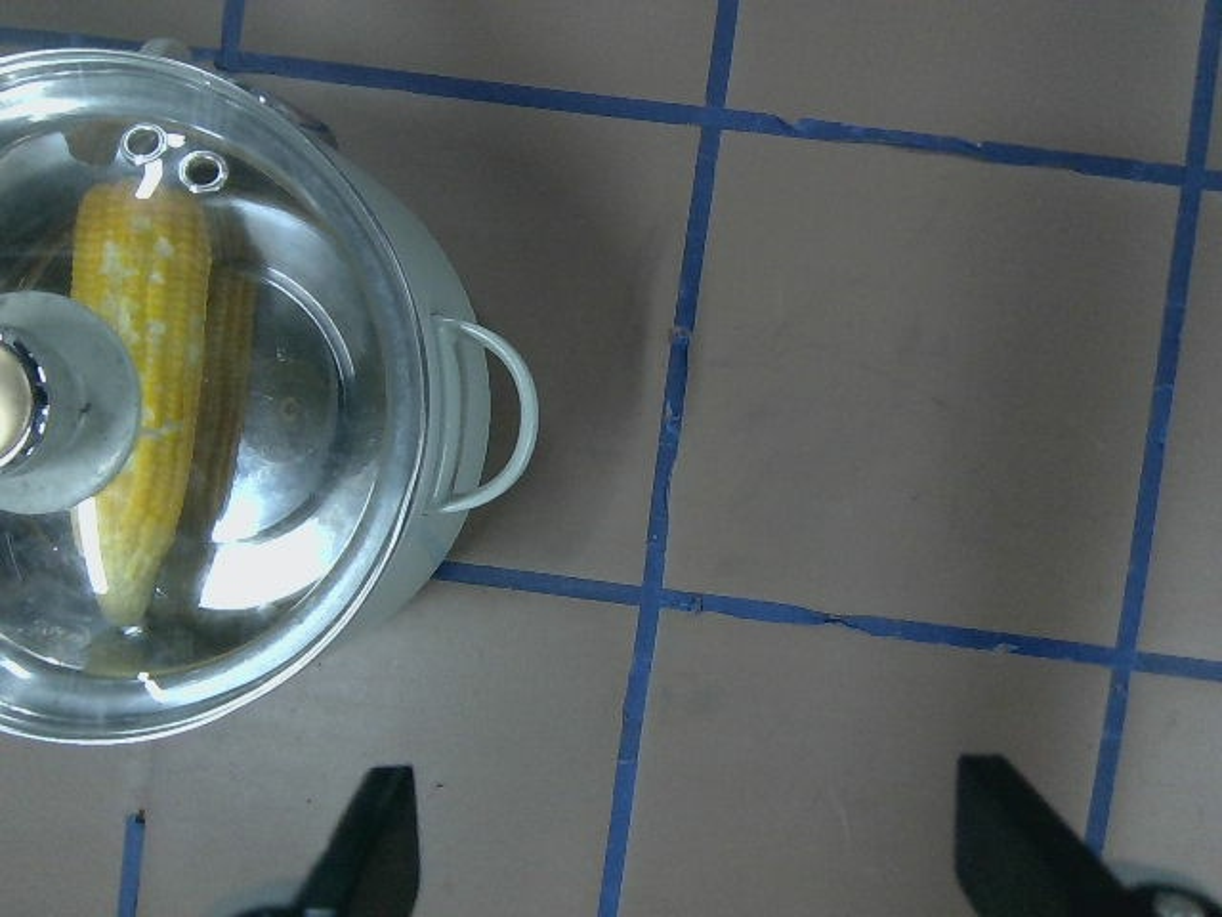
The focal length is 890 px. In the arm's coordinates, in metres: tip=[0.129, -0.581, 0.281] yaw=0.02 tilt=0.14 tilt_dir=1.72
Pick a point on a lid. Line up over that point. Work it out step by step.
Lid: at (214, 342)
Going straight down, the gripper lands at: (652, 588)
Error right in the picture ≈ -0.188 m
Error up in the picture ≈ 0.118 m
Picture right, in the arm's axes = (cos(yaw), sin(yaw)) = (cos(0.02), sin(0.02)) = (1.000, 0.020)
Picture up, in the arm's axes = (-sin(yaw), cos(yaw)) = (-0.020, 1.000)
Move = error right × picture right + error up × picture up = -0.188 × (1.000, 0.020) + 0.118 × (-0.020, 1.000) = (-0.190, 0.114) m
Goal = tip + move = (0.129, -0.581) + (-0.190, 0.114) = (-0.061, -0.467) m
Distance to move = √((-0.190)² + 0.114²) = 0.222 m
Already lined up (within 0.02 m)? 0.222 ≥ 0.02, so no
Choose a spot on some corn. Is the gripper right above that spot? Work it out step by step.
Corn: at (142, 256)
Going straight down, the gripper lands at: (652, 588)
Error right in the picture ≈ -0.201 m
Error up in the picture ≈ 0.147 m
Picture right, in the arm's axes = (cos(yaw), sin(yaw)) = (cos(0.02), sin(0.02)) = (1.000, 0.020)
Picture up, in the arm's axes = (-sin(yaw), cos(yaw)) = (-0.020, 1.000)
Move = error right × picture right + error up × picture up = -0.201 × (1.000, 0.020) + 0.147 × (-0.020, 1.000) = (-0.204, 0.143) m
Goal = tip + move = (0.129, -0.581) + (-0.204, 0.143) = (-0.075, -0.438) m
Distance to move = √((-0.204)² + 0.143²) = 0.249 m
Lined up (within 0.02 m)? 0.249 ≥ 0.02, so no
